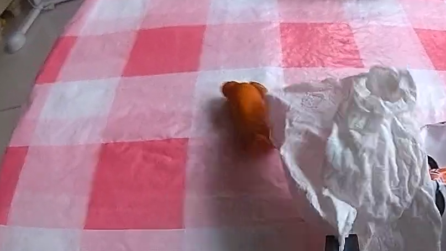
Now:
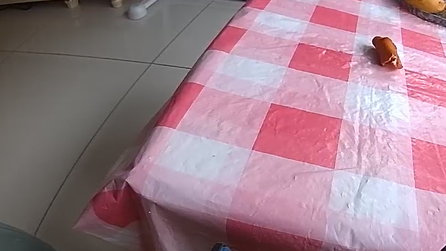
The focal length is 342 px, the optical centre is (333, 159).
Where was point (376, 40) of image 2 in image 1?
[225, 91]
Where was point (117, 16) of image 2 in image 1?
[1, 53]
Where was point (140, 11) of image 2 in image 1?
[19, 40]
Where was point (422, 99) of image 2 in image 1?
hidden
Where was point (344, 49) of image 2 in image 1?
[174, 129]
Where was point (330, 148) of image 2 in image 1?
out of view
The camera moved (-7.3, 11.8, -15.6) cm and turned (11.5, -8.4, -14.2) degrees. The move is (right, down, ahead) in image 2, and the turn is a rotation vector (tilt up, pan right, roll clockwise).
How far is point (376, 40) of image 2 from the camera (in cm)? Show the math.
Same point in image 1: (225, 91)
Lens distortion: too large to triangulate
Estimated depth ≈ 35.0 cm
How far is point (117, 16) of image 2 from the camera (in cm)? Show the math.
Same point in image 1: (1, 53)
Lens distortion: too large to triangulate
Estimated depth ≈ 114.6 cm
